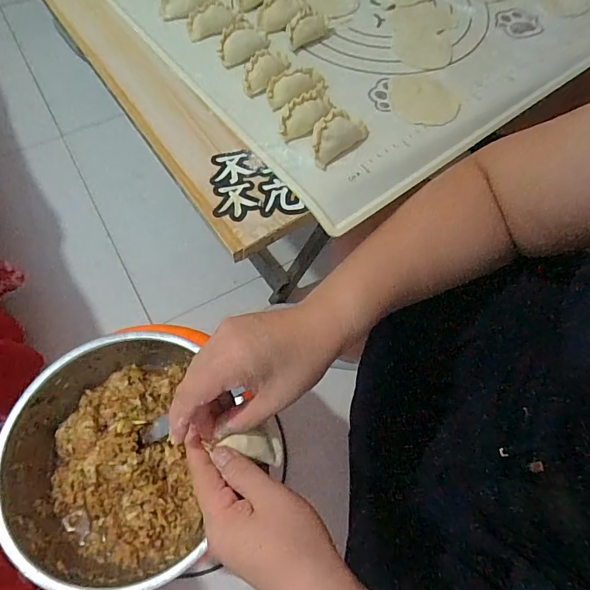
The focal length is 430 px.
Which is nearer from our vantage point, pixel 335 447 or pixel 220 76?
pixel 220 76

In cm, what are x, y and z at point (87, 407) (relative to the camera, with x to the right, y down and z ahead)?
(-21.7, 11.8, 44.6)

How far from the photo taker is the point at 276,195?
0.348 m

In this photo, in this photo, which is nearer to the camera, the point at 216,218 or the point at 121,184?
the point at 216,218

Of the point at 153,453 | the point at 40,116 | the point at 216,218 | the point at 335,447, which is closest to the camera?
the point at 216,218

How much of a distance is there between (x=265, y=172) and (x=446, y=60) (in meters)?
0.229

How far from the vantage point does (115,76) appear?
39.8cm

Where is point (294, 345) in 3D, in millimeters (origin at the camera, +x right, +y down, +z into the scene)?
(-1, 33, 283)

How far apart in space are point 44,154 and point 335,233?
1.089 m

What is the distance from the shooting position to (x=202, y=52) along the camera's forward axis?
0.418m

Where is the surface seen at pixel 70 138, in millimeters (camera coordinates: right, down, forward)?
(-581, -405, 1104)

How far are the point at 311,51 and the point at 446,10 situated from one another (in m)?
0.163

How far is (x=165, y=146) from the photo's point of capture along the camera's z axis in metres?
0.368

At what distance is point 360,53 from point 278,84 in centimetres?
10.8

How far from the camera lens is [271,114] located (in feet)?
1.259

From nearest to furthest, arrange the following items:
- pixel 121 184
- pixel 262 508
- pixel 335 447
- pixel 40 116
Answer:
pixel 262 508, pixel 335 447, pixel 121 184, pixel 40 116

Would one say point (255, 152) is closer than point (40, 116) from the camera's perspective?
Yes

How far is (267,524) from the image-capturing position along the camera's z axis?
25.6 centimetres

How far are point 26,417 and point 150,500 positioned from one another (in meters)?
0.148

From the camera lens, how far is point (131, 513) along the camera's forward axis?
41.5 centimetres

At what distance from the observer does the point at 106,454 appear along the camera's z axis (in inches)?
16.80

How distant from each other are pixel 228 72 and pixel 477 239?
0.279 m

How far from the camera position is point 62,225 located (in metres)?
0.999
